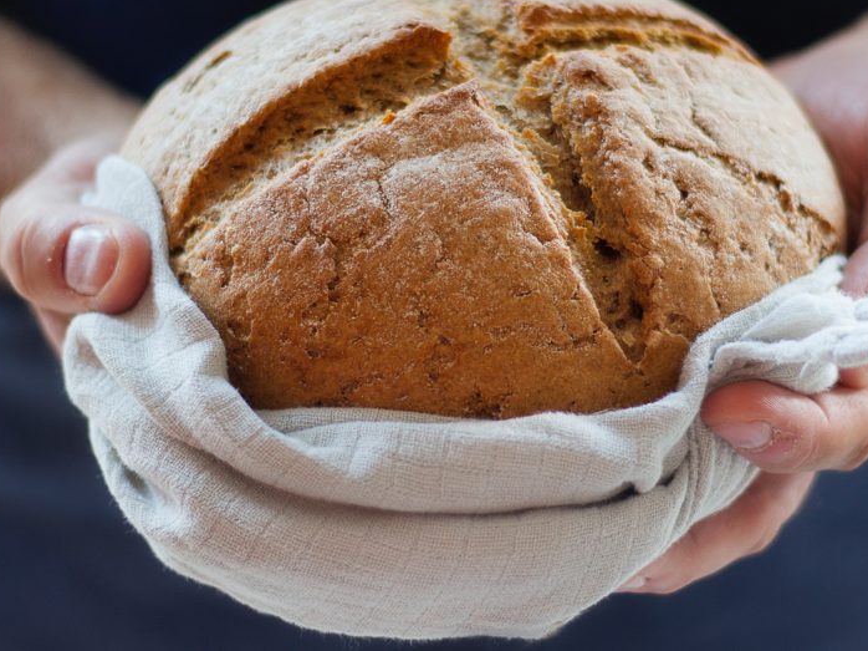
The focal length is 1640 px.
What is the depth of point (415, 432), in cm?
44.9
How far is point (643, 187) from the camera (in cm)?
48.0
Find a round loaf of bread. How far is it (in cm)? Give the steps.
Position in the image: (478, 189)
Edges: (163, 201), (832, 178)
Apparent span = √((832 − 163)² + (201 − 178)²) = 669 px
Physical span ≈ 19.8 cm
Distance = focal length × physical span ÷ apparent span = 1640 × 19.8 ÷ 669 = 48.5 cm
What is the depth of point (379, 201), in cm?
46.7
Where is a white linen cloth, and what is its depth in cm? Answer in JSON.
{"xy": [419, 472], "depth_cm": 44.6}
